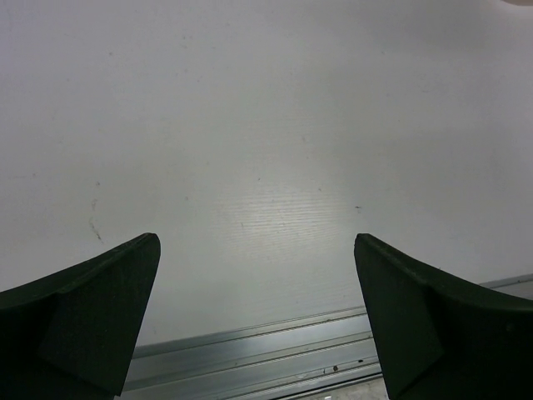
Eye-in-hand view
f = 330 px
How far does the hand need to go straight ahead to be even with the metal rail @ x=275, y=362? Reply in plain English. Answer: Only counting the approach direction, the metal rail @ x=275, y=362 is forward of the fingertip plane by 0.007 m.
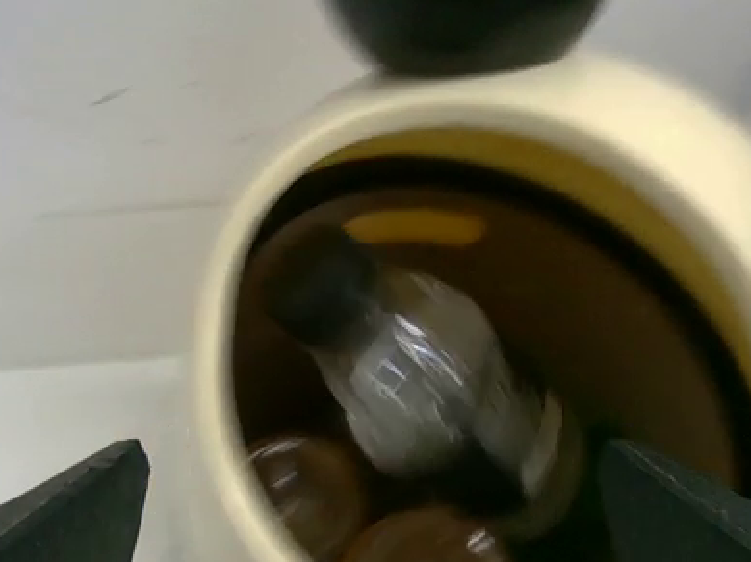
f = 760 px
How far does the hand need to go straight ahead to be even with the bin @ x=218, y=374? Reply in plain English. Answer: Only counting the approach direction, the bin @ x=218, y=374 is forward of the fingertip plane by 0.035 m.
